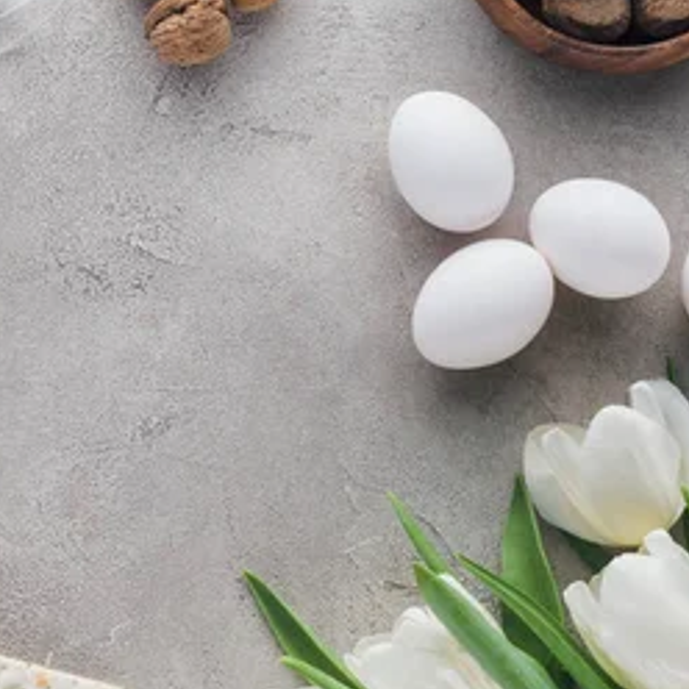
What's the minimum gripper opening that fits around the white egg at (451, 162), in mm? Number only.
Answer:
45
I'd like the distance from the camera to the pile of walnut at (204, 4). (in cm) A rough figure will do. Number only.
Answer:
103
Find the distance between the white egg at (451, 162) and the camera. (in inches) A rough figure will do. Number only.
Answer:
39
